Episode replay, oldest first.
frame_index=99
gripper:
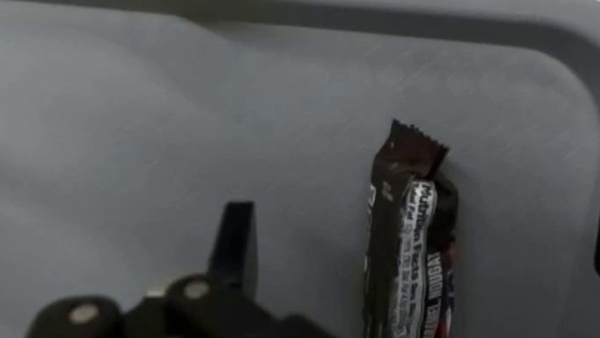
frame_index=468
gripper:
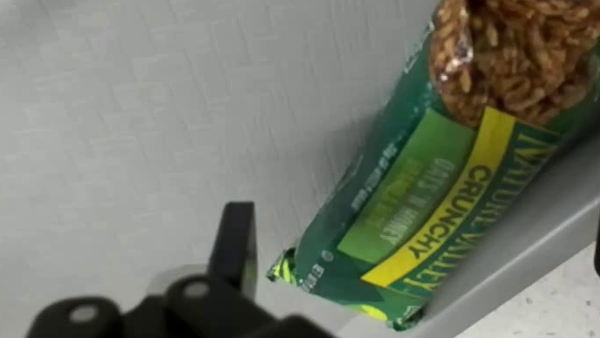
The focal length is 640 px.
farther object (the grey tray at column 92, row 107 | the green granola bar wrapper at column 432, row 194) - The grey tray
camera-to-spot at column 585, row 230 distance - 17.5 cm
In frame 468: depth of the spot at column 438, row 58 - 13.9 cm
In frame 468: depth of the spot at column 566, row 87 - 13.9 cm
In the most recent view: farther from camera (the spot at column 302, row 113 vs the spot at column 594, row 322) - The spot at column 594, row 322
